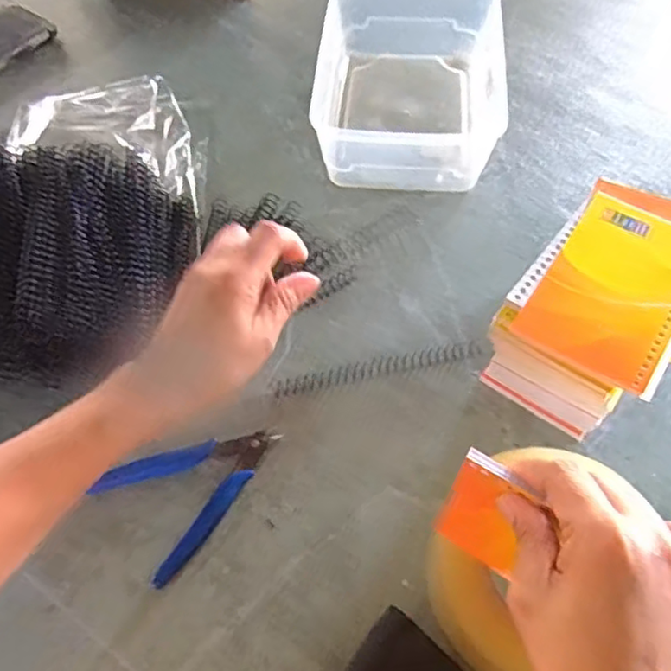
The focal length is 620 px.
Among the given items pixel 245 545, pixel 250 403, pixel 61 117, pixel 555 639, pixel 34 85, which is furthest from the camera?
pixel 34 85

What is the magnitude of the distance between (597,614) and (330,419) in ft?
0.81

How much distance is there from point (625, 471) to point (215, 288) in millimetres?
296

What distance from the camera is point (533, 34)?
2.325 ft

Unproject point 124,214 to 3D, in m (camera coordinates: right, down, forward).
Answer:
(-0.157, -0.088, 0.468)

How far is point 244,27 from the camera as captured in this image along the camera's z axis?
0.72 meters

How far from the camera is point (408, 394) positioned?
44.8 centimetres

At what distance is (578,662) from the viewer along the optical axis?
0.21 meters

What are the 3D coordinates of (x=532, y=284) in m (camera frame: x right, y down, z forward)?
(0.123, -0.031, 0.392)

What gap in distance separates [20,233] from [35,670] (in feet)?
0.91

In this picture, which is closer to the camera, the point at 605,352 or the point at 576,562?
the point at 576,562

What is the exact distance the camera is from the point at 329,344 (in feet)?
1.56

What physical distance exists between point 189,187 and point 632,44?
0.50 metres

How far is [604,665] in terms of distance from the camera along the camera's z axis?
8.27 inches

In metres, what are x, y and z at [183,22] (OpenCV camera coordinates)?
(-0.178, -0.363, 0.756)

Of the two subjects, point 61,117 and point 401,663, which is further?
point 61,117

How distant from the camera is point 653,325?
36.6 centimetres

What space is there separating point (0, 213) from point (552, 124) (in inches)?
19.19

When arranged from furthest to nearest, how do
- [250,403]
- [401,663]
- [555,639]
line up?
1. [250,403]
2. [401,663]
3. [555,639]

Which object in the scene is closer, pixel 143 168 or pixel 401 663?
pixel 401 663

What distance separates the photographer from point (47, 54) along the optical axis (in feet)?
2.33

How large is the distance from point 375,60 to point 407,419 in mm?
403

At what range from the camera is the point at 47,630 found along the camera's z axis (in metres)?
0.37
